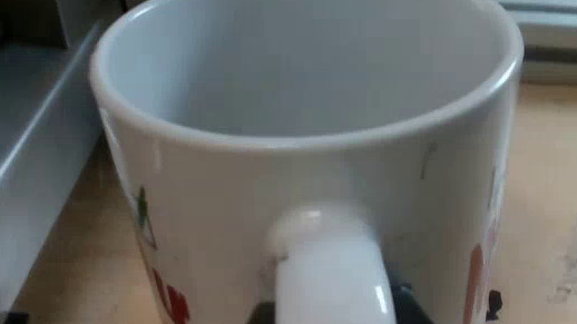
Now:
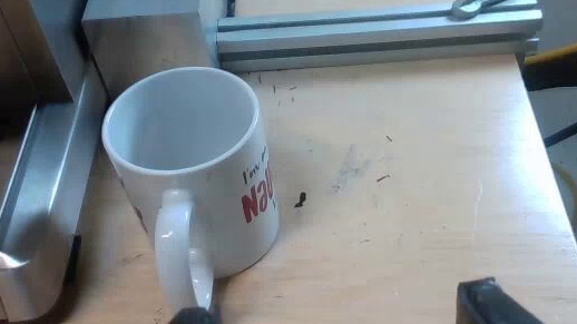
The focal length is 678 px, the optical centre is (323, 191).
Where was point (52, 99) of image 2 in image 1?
[27, 37]
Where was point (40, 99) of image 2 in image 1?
[3, 33]
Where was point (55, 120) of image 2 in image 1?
[19, 76]
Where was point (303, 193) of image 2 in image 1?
[495, 292]
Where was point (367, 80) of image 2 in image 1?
out of view
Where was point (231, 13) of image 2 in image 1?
out of view
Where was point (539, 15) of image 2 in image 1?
out of view
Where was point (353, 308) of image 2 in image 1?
out of view
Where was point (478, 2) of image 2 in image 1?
out of view
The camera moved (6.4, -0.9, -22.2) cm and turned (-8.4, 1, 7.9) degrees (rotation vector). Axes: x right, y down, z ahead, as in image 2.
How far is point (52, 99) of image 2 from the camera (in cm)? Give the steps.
In image 1: (27, 37)
Lens distortion: small
With the camera's turn undone = (27, 37) rotated by (8.4, -1, -7.9) degrees = (-26, -27)
Parallax in y = -27 - 99 = -126 px
Pixels from centre = -27 - 191 = -218 px
Depth = (focal length * move down - pixels from centre * move ahead) / parallax = (678 * (-0.9) - (-218) * (-22.2)) / (-126) = (-610.2 - 4839.6) / (-126) = -5449.8 / (-126) = 43.3 cm
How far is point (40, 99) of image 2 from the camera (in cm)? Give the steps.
In image 1: (3, 33)
Lens distortion: small
With the camera's turn undone = (3, 33) rotated by (8.4, -1, -7.9) degrees = (-52, -28)
Parallax in y = -28 - 99 = -127 px
Pixels from centre = -28 - 191 = -219 px
Depth = (focal length * move down - pixels from centre * move ahead) / parallax = (678 * (-0.9) - (-219) * (-22.2)) / (-127) = (-610.2 - 4861.8) / (-127) = -5472 / (-127) = 43.1 cm
